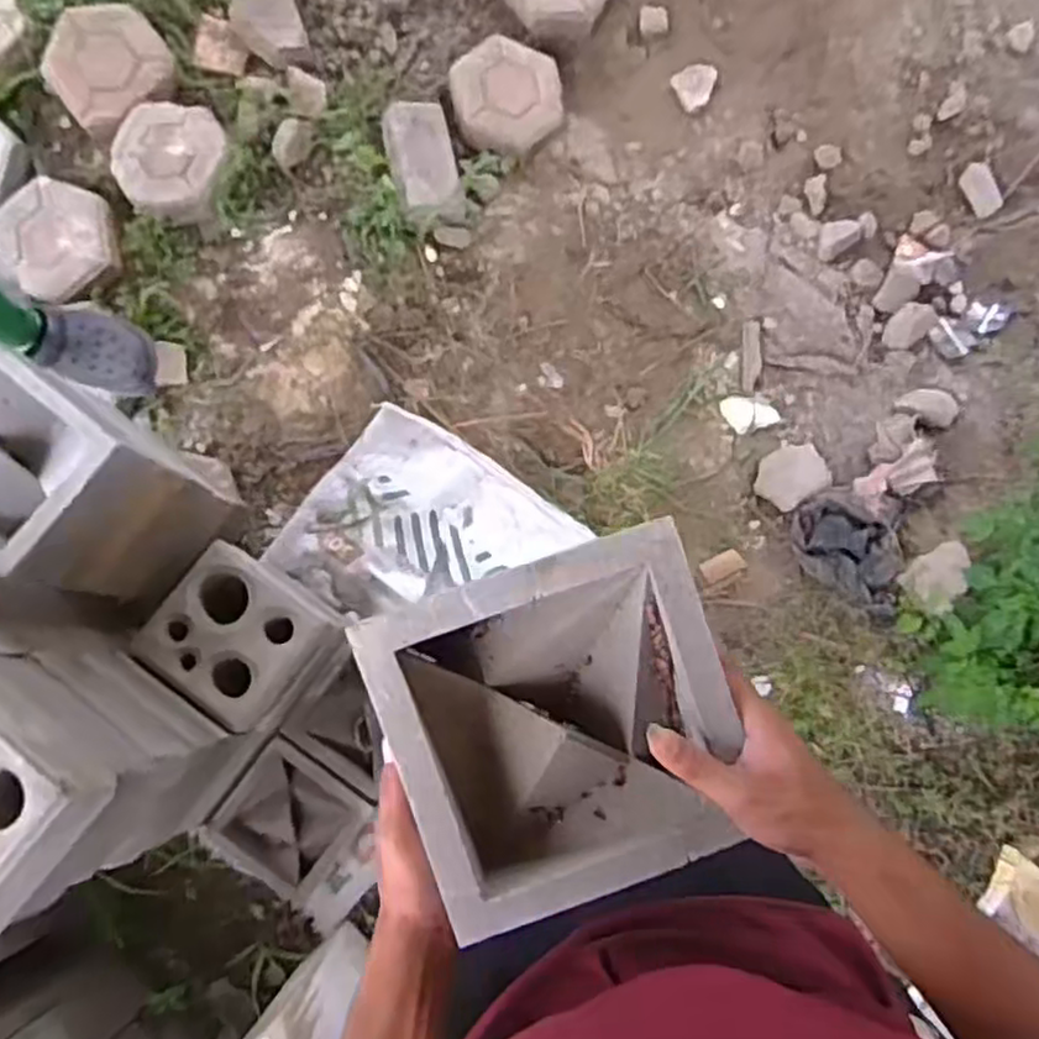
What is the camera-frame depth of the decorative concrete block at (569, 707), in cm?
52.2
